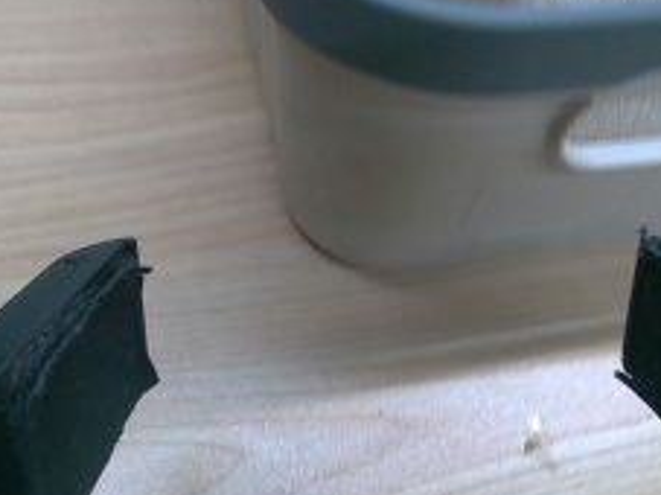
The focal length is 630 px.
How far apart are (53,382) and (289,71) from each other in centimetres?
7.6

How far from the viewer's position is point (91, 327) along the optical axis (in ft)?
0.26

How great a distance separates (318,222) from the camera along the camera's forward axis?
0.531 feet

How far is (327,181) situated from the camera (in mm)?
145

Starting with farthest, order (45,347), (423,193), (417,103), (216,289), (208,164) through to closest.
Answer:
(208,164), (216,289), (423,193), (417,103), (45,347)

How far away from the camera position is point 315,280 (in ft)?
0.56

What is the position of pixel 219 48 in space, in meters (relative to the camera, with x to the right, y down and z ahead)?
(-0.038, -0.069, 0.217)

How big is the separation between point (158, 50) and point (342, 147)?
0.368 feet

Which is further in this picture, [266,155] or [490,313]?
[266,155]

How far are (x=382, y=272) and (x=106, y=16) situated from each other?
13.7 cm

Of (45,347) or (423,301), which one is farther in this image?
(423,301)

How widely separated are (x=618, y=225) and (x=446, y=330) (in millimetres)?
53

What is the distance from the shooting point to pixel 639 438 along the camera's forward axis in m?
0.15

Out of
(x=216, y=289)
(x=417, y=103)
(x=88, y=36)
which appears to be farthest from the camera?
(x=88, y=36)

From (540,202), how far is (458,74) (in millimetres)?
59

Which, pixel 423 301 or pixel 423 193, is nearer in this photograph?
pixel 423 193

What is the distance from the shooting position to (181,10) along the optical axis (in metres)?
0.23

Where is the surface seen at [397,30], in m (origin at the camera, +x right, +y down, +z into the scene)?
(0.010, -0.033, 0.095)

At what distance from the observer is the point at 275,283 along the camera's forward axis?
169 mm

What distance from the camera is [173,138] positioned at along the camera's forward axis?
193 mm

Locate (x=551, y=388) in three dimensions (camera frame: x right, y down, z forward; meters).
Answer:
(0.056, 0.036, 0.160)

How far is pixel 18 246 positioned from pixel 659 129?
0.16 meters

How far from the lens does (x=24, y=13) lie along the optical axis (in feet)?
0.71
